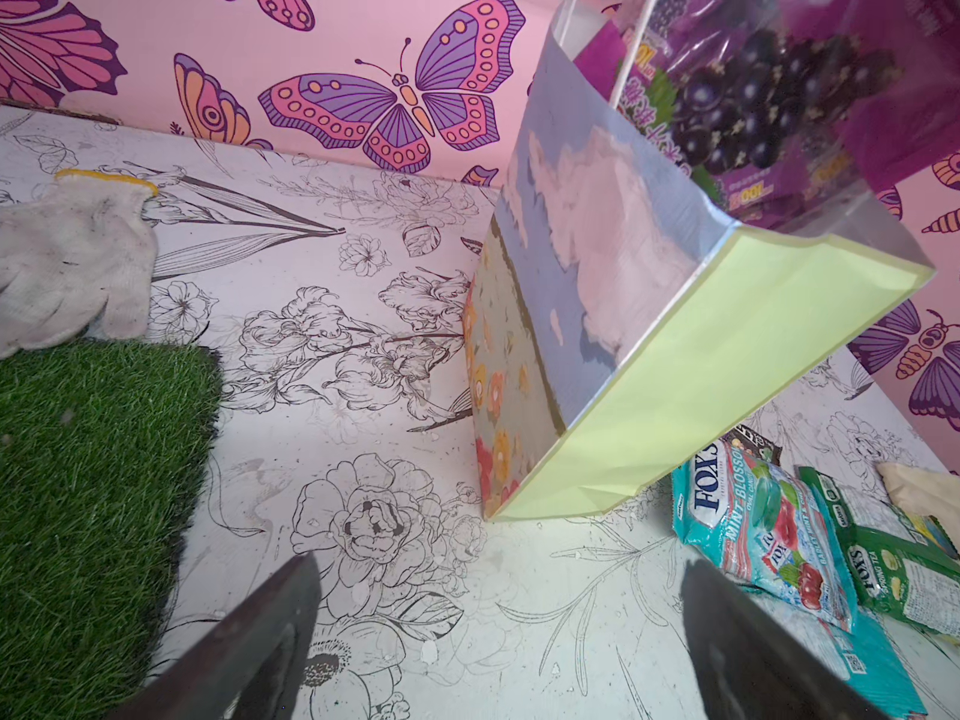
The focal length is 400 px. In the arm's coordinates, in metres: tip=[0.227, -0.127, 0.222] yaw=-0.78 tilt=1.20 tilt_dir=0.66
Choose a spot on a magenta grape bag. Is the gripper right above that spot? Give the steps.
Magenta grape bag: pixel (744, 106)
Where the gripper would land: (395, 671)
Error right in the picture ≈ 0.091 m
Error up in the picture ≈ 0.169 m
Picture right, in the arm's axes = (cos(yaw), sin(yaw)) = (cos(-0.78), sin(-0.78)) = (0.711, -0.703)
Picture up, in the arm's axes = (-sin(yaw), cos(yaw)) = (0.703, 0.711)
Move = error right × picture right + error up × picture up = 0.091 × (0.711, -0.703) + 0.169 × (0.703, 0.711) = (0.184, 0.056) m
Goal = tip + move = (0.227, -0.127) + (0.184, 0.056) = (0.411, -0.071) m
Distance to move = √(0.184² + 0.056²) = 0.192 m
Lined up (within 0.02 m)? 0.192 ≥ 0.02, so no
